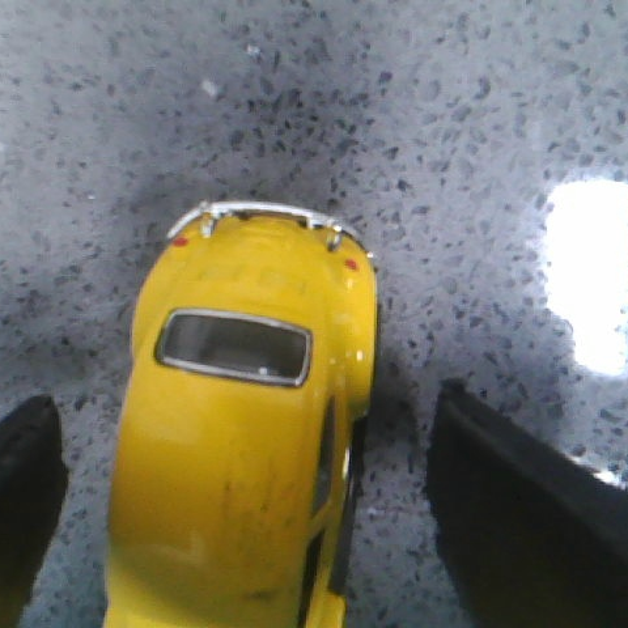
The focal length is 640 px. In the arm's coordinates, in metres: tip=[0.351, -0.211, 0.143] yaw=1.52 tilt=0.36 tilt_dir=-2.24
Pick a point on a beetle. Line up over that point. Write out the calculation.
Beetle: pixel (240, 445)
Going straight down, the gripper lands at: (238, 471)
Error right in the image ≈ 0.006 m
Error up in the image ≈ 0.013 m
Image right, in the arm's axes = (cos(yaw), sin(yaw)) = (cos(1.52), sin(1.52)) = (0.051, 0.999)
Image up, in the arm's axes = (-sin(yaw), cos(yaw)) = (-0.999, 0.051)
Move = error right × image right + error up × image up = 0.006 × (0.051, 0.999) + 0.013 × (-0.999, 0.051) = (-0.013, 0.007) m
New position = tip + move = (0.351, -0.211) + (-0.013, 0.007) = (0.338, -0.204) m
Length of the move = √((-0.013)² + 0.007²) = 0.015 m
Lined up already (within 0.02 m)? 0.015 < 0.02, so yes
